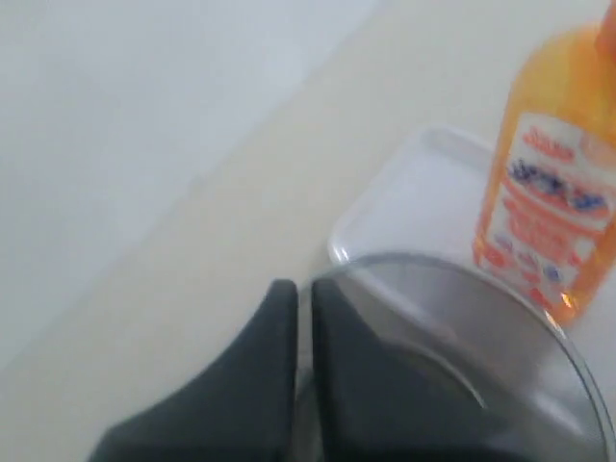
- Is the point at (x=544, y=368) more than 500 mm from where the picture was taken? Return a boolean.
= false
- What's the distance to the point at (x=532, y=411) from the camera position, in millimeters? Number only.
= 356
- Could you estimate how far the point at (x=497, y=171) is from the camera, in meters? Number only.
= 0.308
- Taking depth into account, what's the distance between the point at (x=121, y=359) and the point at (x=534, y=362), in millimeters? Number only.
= 363
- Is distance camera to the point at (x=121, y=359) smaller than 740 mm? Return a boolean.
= true
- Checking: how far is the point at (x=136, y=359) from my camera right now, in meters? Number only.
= 0.451
